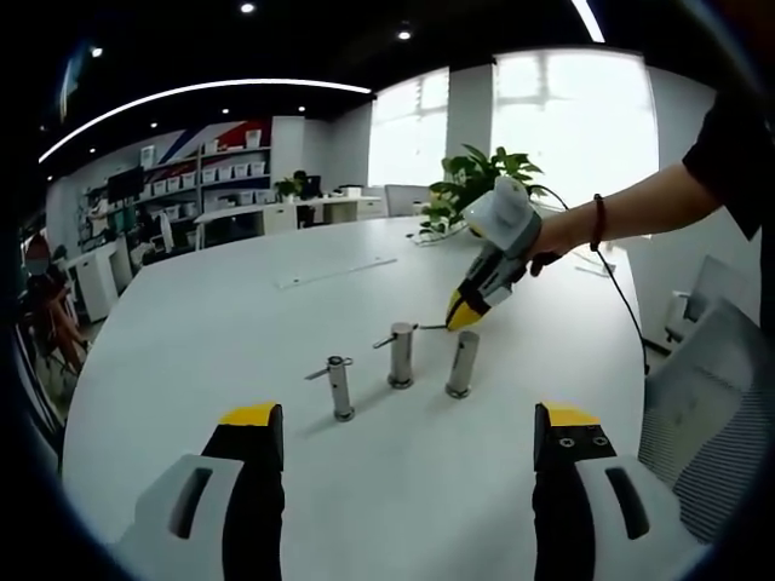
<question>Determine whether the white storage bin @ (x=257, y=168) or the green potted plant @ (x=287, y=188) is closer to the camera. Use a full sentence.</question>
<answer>From the camera's viewpoint, the closer of the white storage bin @ (x=257, y=168) and the green potted plant @ (x=287, y=188) is the green potted plant.</answer>
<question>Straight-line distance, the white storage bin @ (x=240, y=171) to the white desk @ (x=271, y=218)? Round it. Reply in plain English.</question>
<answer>Straight-line distance, the white storage bin @ (x=240, y=171) to the white desk @ (x=271, y=218): 264 cm.</answer>
